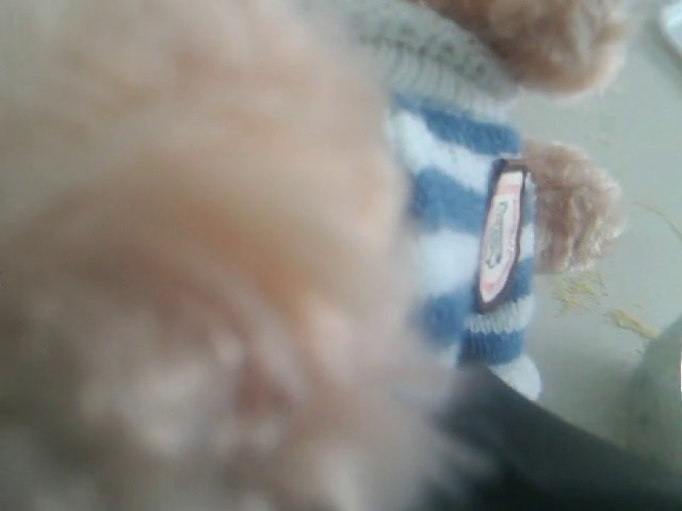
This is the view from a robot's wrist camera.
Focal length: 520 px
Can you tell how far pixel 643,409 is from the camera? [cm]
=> Looks like 26.2 centimetres.
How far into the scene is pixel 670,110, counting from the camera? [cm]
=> Roughly 41.2 centimetres.
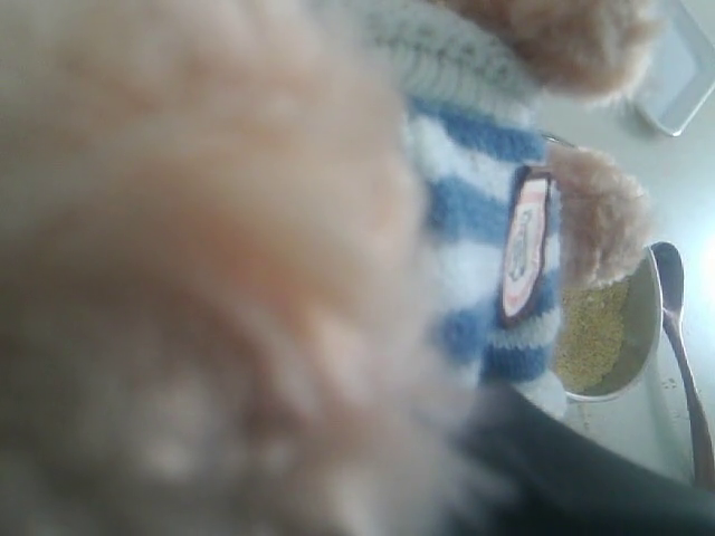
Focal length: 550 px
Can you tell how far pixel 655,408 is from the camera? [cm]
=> Looks like 36.2 centimetres.
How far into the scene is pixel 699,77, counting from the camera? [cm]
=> Roughly 55.2 centimetres.
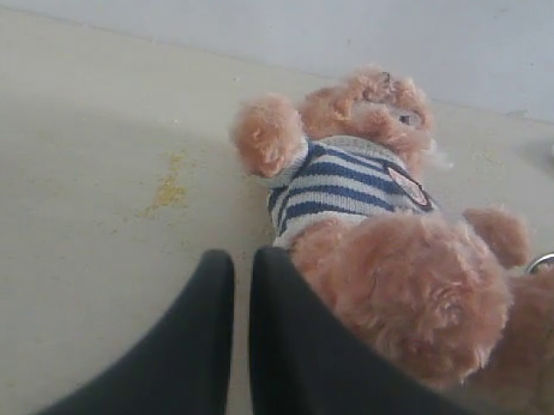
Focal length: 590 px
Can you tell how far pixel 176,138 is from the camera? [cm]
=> Looks like 50.3 centimetres.
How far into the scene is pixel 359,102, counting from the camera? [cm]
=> Roughly 44.8 centimetres.
